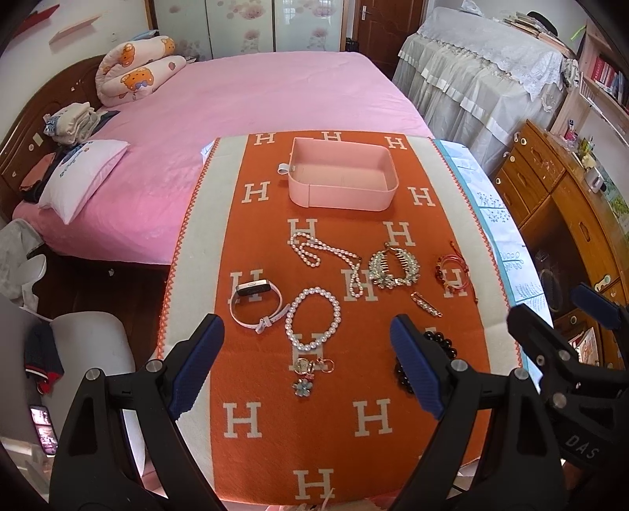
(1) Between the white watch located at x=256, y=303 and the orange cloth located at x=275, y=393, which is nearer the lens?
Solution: the orange cloth
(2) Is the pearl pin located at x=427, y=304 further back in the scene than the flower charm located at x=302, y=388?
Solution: yep
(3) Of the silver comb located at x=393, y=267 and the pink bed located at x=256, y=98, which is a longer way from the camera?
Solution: the pink bed
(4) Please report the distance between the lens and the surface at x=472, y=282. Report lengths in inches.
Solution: 12.3 inches
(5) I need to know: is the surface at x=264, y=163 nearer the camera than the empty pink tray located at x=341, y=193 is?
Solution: nope
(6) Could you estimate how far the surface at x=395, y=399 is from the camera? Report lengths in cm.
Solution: 23.1 centimetres
